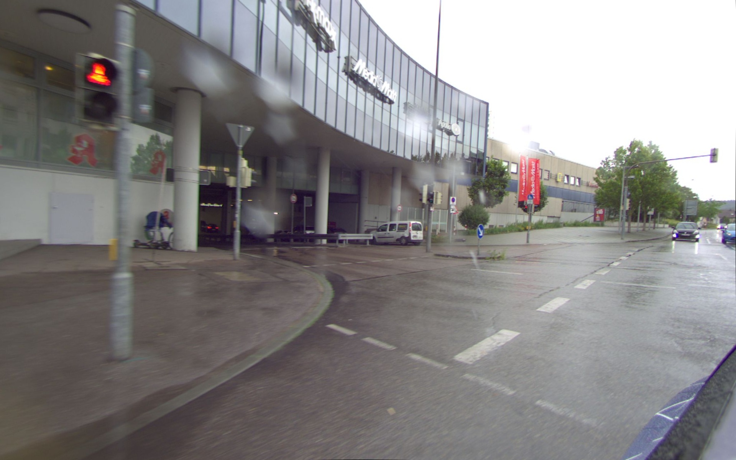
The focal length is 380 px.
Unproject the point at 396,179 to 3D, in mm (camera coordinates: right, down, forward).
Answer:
(2831, -3764, 32415)

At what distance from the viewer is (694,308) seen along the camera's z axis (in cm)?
664

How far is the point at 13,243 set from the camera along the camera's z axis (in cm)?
931

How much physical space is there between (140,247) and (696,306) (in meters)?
14.9

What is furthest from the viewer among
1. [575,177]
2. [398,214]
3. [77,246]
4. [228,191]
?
[575,177]

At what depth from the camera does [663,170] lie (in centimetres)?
3779

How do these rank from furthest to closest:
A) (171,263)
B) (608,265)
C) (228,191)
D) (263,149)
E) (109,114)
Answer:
(228,191) → (263,149) → (608,265) → (171,263) → (109,114)

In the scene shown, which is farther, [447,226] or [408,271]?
[447,226]

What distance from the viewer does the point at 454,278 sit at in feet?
30.7

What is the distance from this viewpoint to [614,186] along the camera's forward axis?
129ft

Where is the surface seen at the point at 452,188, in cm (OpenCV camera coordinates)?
(919, -365, 3887)

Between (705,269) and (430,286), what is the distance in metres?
10.3

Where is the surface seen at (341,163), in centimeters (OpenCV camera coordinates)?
(-182, -509, 3230)

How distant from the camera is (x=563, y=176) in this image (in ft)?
206

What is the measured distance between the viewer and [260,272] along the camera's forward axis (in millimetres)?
8904

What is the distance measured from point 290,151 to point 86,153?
15.5m

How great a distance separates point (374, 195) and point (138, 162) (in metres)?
25.6

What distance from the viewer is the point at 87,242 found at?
12.0m

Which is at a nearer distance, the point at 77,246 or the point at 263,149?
the point at 77,246

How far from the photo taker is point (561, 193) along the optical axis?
62800mm

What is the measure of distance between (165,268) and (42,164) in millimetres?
5651

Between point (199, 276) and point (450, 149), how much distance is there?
2791 cm

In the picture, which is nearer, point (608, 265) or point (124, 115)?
point (124, 115)
